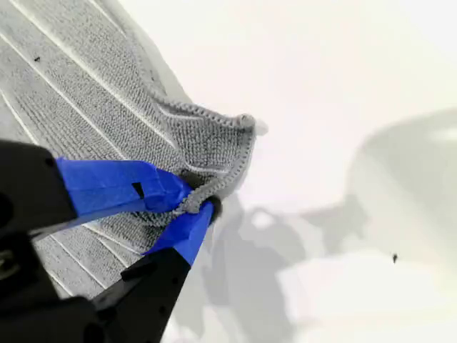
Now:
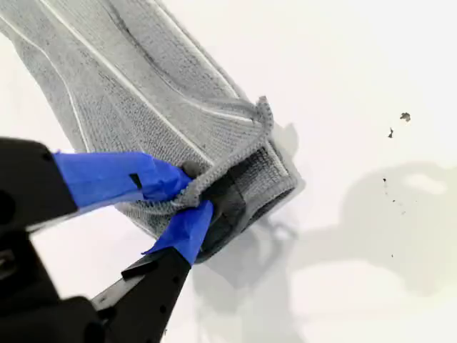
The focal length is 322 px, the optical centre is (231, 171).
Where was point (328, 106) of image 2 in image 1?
[218, 309]
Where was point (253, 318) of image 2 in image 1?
out of view
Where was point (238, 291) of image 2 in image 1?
out of view
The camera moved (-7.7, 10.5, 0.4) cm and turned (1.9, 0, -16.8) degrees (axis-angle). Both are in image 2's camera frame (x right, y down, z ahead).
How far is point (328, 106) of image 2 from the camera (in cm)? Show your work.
In image 1: (218, 309)
Lens distortion: small
With the camera's turn undone = (218, 309) rotated by (-1.9, 0, 16.8) degrees = (176, 312)
Disparity in y = 312 - 106 = 206 px
Pixels from centre = 312 - 171 = 141 px
Depth = (focal length * move down - pixels from centre * move ahead) / disparity = (322 * 10.5 - 141 * 0.4) / 206 = (3381 - 56.4) / 206 = 3324.6 / 206 = 16.1 cm
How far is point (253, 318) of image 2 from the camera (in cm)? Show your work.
In image 1: out of view, so can't triangulate
Estimated depth ~ 19.4 cm
